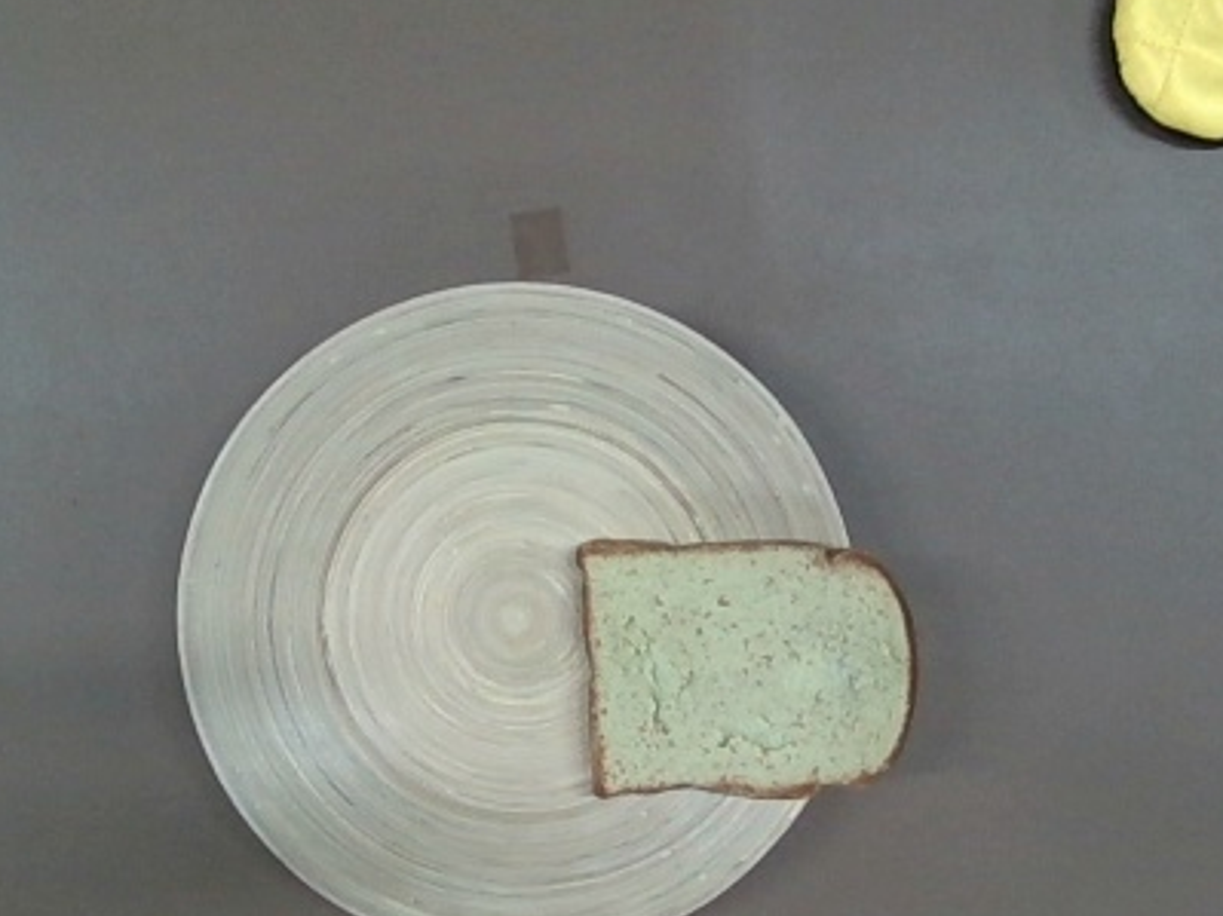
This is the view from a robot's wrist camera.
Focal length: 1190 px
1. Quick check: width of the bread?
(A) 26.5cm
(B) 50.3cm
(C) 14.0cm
(C)
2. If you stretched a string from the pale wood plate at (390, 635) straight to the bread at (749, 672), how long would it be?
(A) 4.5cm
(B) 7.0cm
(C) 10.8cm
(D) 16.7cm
(D)
